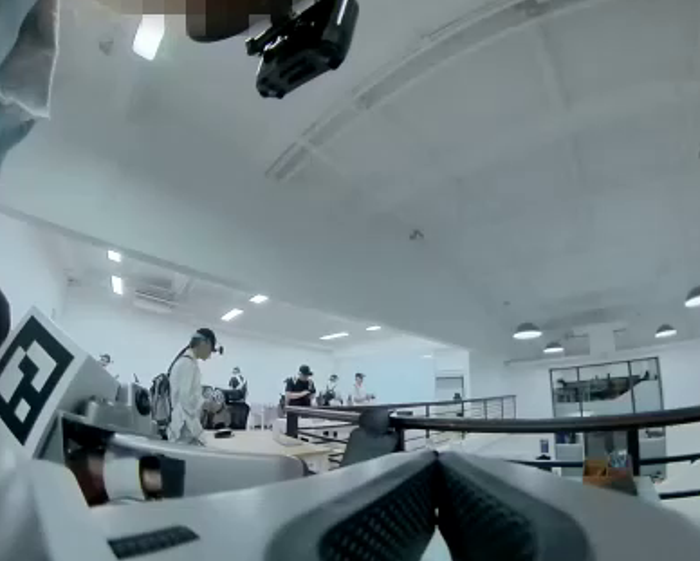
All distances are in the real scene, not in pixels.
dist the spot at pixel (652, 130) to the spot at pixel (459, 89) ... 7 ft
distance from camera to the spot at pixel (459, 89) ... 7 ft
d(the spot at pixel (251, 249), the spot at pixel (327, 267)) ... 3 ft
